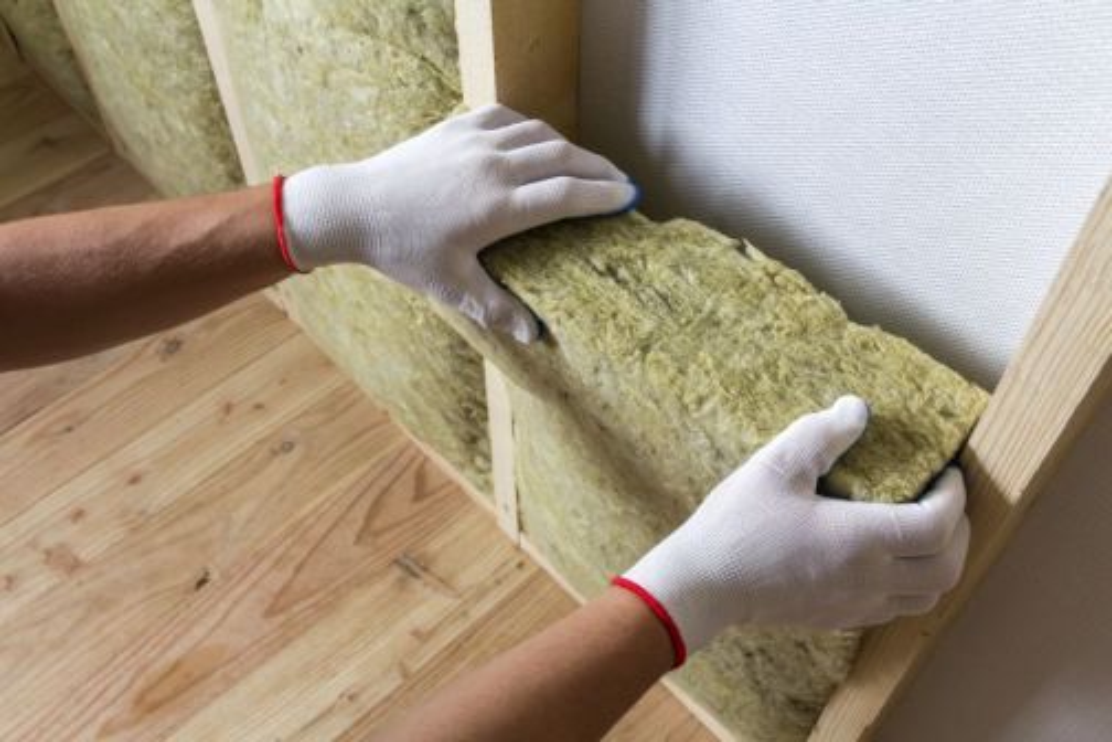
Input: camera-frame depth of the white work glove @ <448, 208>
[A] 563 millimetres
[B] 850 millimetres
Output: [B]
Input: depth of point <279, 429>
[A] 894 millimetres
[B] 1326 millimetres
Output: [B]
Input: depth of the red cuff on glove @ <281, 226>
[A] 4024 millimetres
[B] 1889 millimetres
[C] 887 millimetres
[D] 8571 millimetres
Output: [C]
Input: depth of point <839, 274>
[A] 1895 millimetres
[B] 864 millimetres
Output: [B]
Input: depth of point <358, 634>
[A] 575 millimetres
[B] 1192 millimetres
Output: [B]
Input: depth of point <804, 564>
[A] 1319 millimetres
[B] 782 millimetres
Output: [B]
